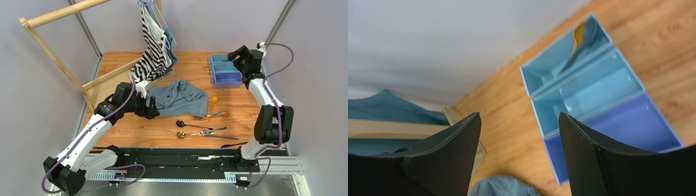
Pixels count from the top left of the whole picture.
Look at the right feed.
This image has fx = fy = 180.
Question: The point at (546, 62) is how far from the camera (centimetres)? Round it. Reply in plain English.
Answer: 38 cm from the camera.

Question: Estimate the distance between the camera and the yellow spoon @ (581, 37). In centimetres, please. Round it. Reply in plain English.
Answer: Roughly 31 cm.

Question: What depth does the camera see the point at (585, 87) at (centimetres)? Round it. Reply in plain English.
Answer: Depth: 34 cm.

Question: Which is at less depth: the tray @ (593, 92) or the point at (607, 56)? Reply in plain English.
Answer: The point at (607, 56).

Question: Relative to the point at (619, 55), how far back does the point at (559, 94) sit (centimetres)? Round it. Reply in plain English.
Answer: The point at (559, 94) sits 9 cm further back.

